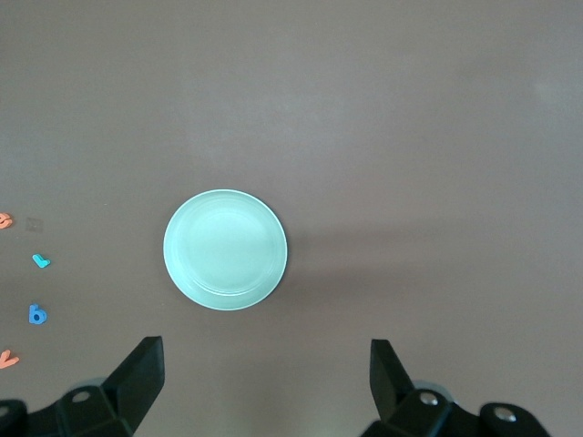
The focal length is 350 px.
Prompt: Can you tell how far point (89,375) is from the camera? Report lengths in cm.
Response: Estimated at 62.6 cm.

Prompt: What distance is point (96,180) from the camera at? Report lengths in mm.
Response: Its depth is about 576 mm.

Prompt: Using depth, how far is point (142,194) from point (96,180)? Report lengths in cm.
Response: approx 8.0 cm

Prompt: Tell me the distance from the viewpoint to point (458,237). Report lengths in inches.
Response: Roughly 22.6 in.

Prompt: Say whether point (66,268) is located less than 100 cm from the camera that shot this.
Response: Yes

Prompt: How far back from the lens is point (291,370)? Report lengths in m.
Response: It's roughly 0.615 m from the lens.

